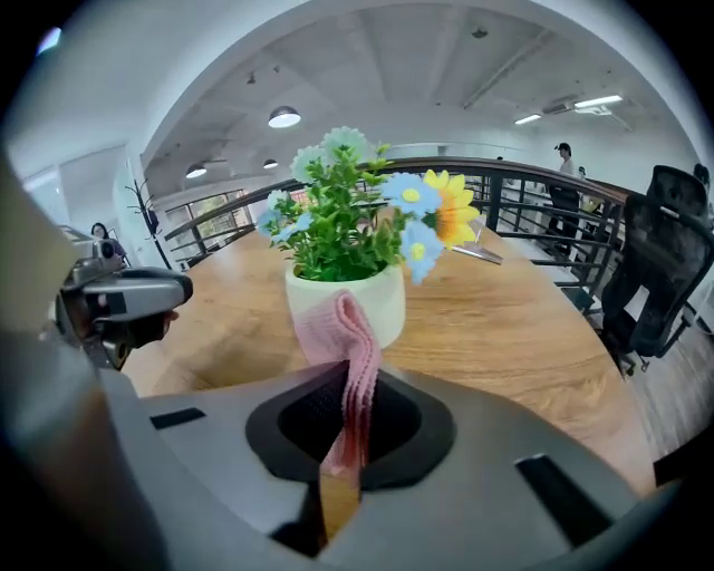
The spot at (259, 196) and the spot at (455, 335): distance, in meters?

1.300

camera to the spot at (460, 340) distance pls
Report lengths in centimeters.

16.0

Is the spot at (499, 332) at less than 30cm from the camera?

yes

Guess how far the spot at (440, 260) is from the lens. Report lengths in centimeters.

30.0

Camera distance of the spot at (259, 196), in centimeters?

98.6

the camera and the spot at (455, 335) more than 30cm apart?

no

